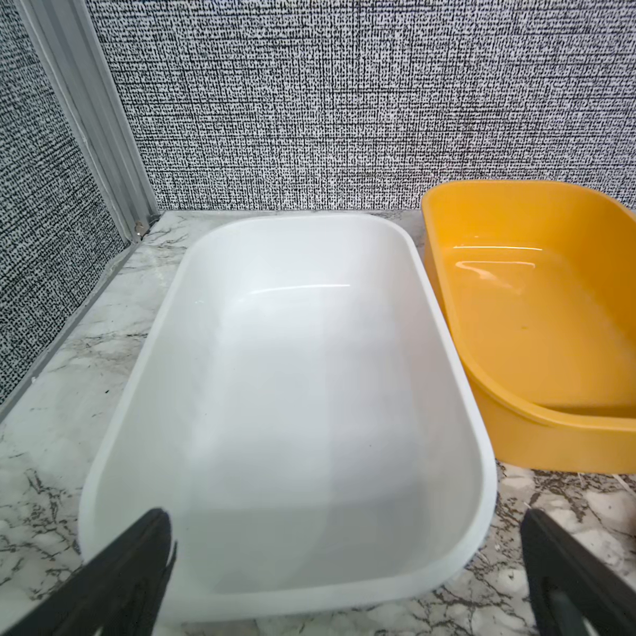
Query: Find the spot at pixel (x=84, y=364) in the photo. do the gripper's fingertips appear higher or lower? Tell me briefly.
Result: In the photo, the gripper's fingertips appear lower than the spot at pixel (x=84, y=364).
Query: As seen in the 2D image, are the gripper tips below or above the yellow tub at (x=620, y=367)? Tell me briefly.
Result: The gripper tips appear below the yellow tub at (x=620, y=367) in the 2D image.
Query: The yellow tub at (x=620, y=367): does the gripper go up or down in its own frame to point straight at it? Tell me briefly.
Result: Move the gripper down.
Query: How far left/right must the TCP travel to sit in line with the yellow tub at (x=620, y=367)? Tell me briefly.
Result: Something like 19.7 cm to the right.
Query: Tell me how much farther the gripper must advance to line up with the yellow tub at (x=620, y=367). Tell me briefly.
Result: Close to 14.4 cm.
